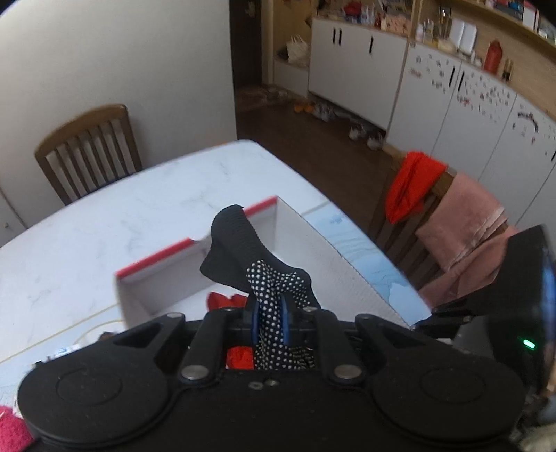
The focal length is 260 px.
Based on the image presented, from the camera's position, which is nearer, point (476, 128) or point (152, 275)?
point (152, 275)

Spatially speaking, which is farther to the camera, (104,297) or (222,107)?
(222,107)

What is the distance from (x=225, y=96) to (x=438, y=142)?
134.5 centimetres

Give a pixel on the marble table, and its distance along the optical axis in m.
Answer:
[104,215], 0.405 m

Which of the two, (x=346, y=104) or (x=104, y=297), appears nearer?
(x=104, y=297)

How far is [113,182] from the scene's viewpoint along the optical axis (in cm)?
95.9

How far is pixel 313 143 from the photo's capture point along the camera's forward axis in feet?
6.192

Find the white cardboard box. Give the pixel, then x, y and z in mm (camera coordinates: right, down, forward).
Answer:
(320, 240), at (47, 3, 262)

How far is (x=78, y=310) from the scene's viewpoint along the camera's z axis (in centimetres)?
28.8

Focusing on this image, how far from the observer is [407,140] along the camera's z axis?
159.2 centimetres

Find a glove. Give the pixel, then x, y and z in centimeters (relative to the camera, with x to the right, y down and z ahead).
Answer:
(275, 278), at (0.1, 2.2, 13.7)

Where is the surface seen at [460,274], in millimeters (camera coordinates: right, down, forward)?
(418, 83, 467)

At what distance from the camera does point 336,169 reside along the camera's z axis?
5.510 feet

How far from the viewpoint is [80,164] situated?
837 millimetres

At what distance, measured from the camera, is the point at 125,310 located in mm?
198

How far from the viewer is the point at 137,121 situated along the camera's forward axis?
929mm

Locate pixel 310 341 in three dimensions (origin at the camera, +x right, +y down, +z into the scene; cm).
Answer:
(1.5, 4.1, 9.6)

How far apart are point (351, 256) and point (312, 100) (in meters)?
2.338

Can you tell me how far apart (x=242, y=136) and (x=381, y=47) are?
1.279 m

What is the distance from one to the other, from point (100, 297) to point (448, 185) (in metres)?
0.682
